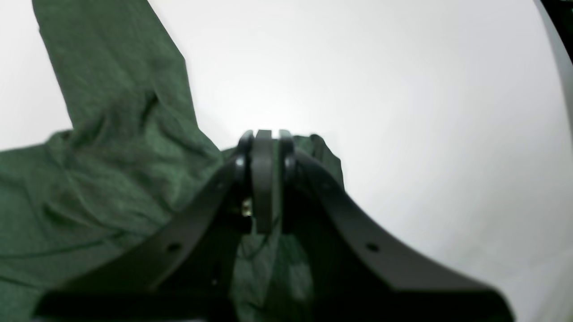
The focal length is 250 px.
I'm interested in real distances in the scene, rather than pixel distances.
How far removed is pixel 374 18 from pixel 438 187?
173 millimetres

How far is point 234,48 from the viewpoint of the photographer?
23.9cm

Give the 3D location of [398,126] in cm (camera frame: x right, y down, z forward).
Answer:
(10.2, -3.1, 21.6)

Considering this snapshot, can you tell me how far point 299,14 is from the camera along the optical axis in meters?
0.25

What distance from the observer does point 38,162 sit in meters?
0.22

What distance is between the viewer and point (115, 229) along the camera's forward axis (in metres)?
0.19

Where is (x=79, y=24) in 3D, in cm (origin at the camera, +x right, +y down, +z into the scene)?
(-21.0, -14.1, 24.9)

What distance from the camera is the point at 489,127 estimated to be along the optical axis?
0.21m

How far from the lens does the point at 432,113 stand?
0.717ft

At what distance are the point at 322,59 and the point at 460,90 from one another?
0.424 feet

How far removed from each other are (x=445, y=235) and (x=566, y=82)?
18.9 centimetres

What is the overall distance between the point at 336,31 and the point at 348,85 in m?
0.06

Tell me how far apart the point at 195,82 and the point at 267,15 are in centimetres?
9.9

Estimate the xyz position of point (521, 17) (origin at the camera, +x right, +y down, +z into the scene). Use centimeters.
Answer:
(23.7, -14.3, 23.9)

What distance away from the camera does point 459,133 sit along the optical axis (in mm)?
213

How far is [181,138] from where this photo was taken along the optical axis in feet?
0.70

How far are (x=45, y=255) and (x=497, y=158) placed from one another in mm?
379

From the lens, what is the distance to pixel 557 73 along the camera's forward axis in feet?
0.73
